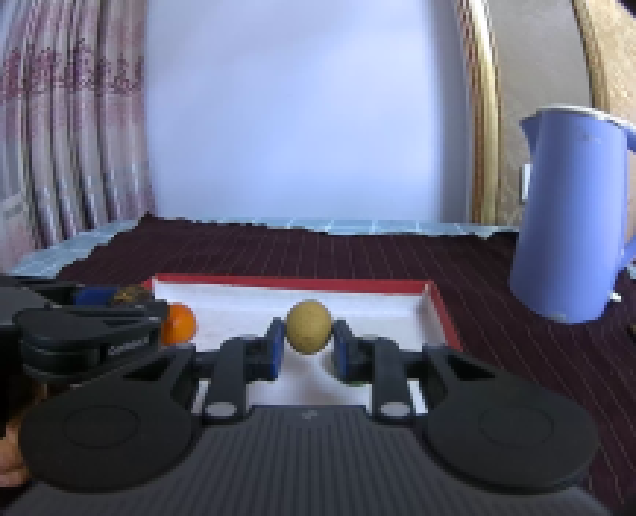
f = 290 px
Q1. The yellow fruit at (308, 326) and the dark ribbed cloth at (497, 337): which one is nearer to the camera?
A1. The yellow fruit

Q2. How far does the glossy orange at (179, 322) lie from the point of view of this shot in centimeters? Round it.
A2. Around 25 cm

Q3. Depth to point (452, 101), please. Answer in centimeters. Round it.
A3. Around 65 cm

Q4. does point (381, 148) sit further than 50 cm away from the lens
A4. Yes

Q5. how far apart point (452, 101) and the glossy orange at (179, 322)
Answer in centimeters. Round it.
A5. Around 80 cm

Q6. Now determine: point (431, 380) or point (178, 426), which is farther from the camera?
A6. Point (431, 380)

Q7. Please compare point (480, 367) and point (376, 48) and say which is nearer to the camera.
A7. Point (480, 367)

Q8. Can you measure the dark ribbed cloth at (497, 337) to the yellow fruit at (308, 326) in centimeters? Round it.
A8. Around 21 cm

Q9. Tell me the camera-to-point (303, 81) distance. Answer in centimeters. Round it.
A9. Around 79 cm

